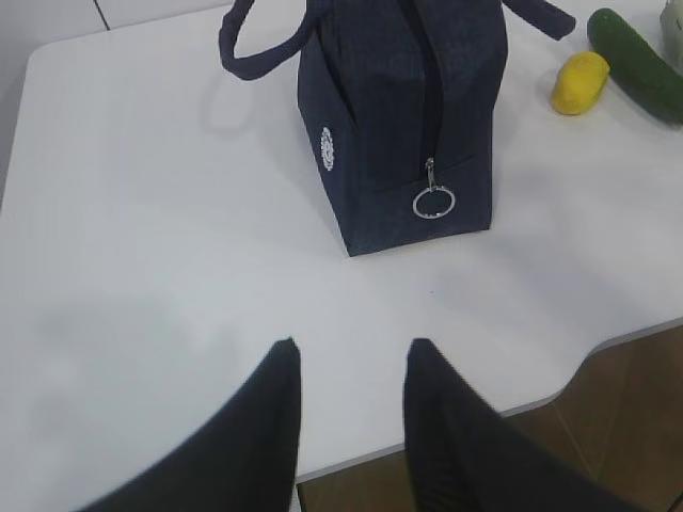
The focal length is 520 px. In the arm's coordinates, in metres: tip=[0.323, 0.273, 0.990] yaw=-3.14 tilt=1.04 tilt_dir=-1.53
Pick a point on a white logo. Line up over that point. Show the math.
White logo: at (326, 139)
Spot straight below the gripper: below the image
Gap right in the image: about -0.028 m
Gap up in the image: about 0.263 m
Image right, in the arm's axes = (cos(yaw), sin(yaw)) = (cos(-3.14), sin(-3.14)) = (-1.000, -0.002)
Image up, in the arm's axes = (-sin(yaw), cos(yaw)) = (0.002, -1.000)
Move = gap right * image right + gap up * image up = -0.028 * (-1.000, -0.002) + 0.263 * (0.002, -1.000) = (0.029, -0.263) m
Goal = tip + move = (0.323, 0.273) + (0.029, -0.263) = (0.352, 0.010) m
Length of the move = sqrt(0.029^2 + (-0.263)^2) = 0.265 m
Lined up to begin with (within 0.02 m)? 0.265 >= 0.02, so no
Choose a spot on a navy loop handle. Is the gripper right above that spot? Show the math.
Navy loop handle: at (250, 68)
Spot straight below the gripper: below the image
Gap right in the image: about -0.077 m
Gap up in the image: about 0.274 m
Image right, in the arm's axes = (cos(yaw), sin(yaw)) = (cos(-3.14), sin(-3.14)) = (-1.000, -0.002)
Image up, in the arm's axes = (-sin(yaw), cos(yaw)) = (0.002, -1.000)
Move = gap right * image right + gap up * image up = -0.077 * (-1.000, -0.002) + 0.274 * (0.002, -1.000) = (0.078, -0.274) m
Goal = tip + move = (0.323, 0.273) + (0.078, -0.274) = (0.401, -0.001) m
Length of the move = sqrt(0.078^2 + (-0.274)^2) = 0.285 m
Lined up (within 0.02 m)? 0.285 >= 0.02, so no
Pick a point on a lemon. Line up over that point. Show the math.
Lemon: at (582, 79)
Spot straight below the gripper: below the image
Gap right in the image: about 0.195 m
Gap up in the image: about 0.357 m
Image right, in the arm's axes = (cos(yaw), sin(yaw)) = (cos(-3.14), sin(-3.14)) = (-1.000, -0.002)
Image up, in the arm's axes = (-sin(yaw), cos(yaw)) = (0.002, -1.000)
Move = gap right * image right + gap up * image up = 0.195 * (-1.000, -0.002) + 0.357 * (0.002, -1.000) = (-0.194, -0.357) m
Goal = tip + move = (0.323, 0.273) + (-0.194, -0.357) = (0.129, -0.084) m
Length of the move = sqrt((-0.194)^2 + (-0.357)^2) = 0.406 m
Lined up to begin with (within 0.02 m)? 0.406 >= 0.02, so no
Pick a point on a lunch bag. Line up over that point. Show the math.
Lunch bag: at (399, 75)
Spot straight below the gripper: below the image
Gap right in the image: about 0.023 m
Gap up in the image: about 0.214 m
Image right, in the arm's axes = (cos(yaw), sin(yaw)) = (cos(-3.14), sin(-3.14)) = (-1.000, -0.002)
Image up, in the arm's axes = (-sin(yaw), cos(yaw)) = (0.002, -1.000)
Move = gap right * image right + gap up * image up = 0.023 * (-1.000, -0.002) + 0.214 * (0.002, -1.000) = (-0.023, -0.214) m
Goal = tip + move = (0.323, 0.273) + (-0.023, -0.214) = (0.300, 0.059) m
Length of the move = sqrt((-0.023)^2 + (-0.214)^2) = 0.215 m
Lined up to begin with (within 0.02 m)? 0.215 >= 0.02, so no
